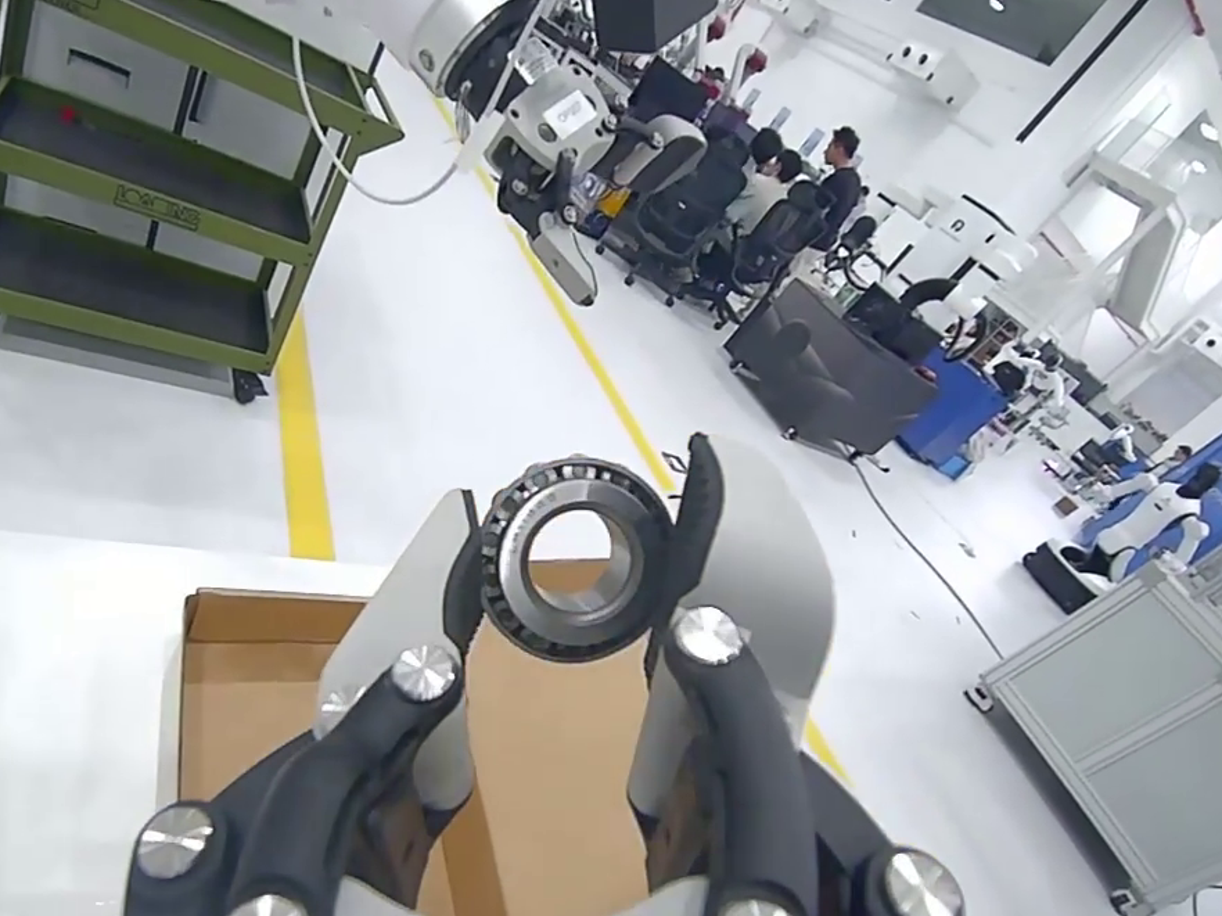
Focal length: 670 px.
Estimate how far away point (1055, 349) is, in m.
5.679
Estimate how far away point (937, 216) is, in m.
3.446
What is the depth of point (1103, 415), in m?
5.576
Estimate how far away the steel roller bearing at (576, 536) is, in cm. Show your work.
Real span ≈ 3.7 cm
Edges: (576, 458), (576, 661)
Span in the image = 661 − 458 = 203 px
Depth = focal length × real span ÷ span in the image = 670 × 3.7 ÷ 203 = 12.2 cm
